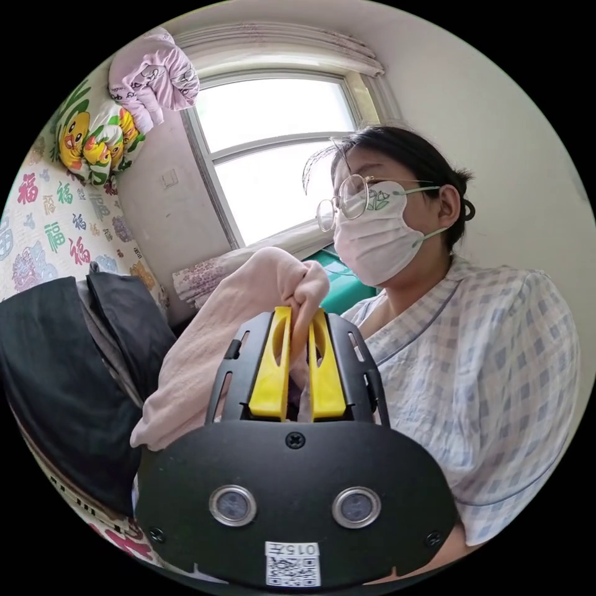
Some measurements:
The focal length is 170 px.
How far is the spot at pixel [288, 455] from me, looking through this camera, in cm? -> I'd estimate 4.1 centimetres.
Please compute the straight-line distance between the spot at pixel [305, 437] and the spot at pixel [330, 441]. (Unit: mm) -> Looks like 8 millimetres.
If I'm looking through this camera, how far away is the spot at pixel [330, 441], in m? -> The depth is 0.045 metres.
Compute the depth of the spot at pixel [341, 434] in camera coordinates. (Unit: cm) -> Looks like 4.7 centimetres.
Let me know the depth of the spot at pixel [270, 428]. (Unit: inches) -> Estimated at 1.9 inches.
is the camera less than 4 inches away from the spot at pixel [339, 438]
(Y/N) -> Y
